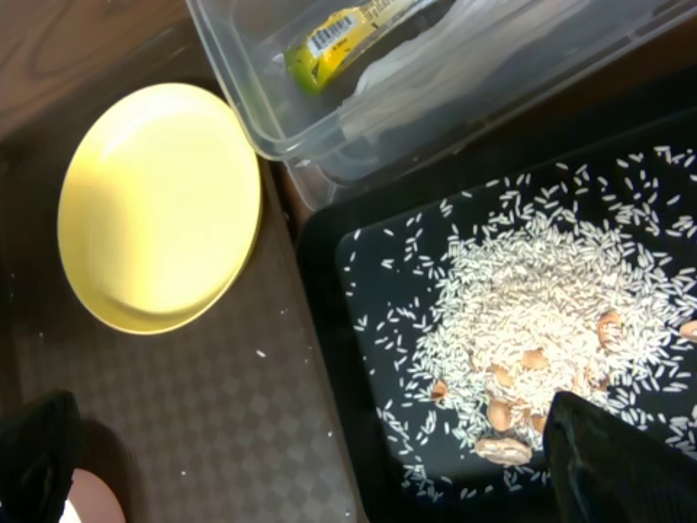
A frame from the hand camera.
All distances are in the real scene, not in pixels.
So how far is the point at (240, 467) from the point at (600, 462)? Straight line: 10.8 inches.
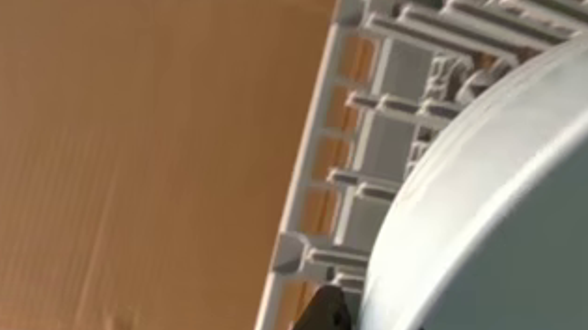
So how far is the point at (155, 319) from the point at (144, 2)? Straight line: 12.3 inches.
